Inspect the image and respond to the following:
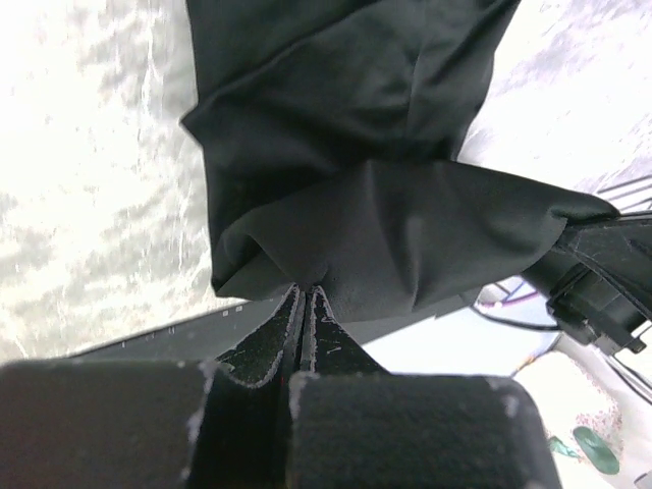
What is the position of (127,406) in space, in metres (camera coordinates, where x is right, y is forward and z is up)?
(-0.016, 0.031, -0.013)

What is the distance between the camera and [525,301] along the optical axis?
0.582 m

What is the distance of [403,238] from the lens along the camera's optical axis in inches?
7.28

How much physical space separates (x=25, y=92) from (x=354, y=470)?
0.688 ft

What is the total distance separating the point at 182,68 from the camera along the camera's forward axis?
0.193m

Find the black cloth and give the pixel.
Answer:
[368, 183]

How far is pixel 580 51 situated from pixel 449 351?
40.4cm

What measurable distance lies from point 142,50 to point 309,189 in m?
0.102

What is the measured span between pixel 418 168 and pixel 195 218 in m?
0.138

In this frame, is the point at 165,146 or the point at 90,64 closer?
the point at 90,64

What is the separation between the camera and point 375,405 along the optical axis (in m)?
0.031

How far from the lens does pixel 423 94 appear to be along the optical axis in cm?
25.9

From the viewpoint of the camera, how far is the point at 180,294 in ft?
0.917

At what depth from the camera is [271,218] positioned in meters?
0.194

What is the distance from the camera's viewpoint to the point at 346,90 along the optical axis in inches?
9.01

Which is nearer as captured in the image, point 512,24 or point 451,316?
point 512,24

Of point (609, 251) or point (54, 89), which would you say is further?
point (609, 251)

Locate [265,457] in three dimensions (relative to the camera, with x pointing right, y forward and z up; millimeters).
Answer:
(-9, 62, -33)
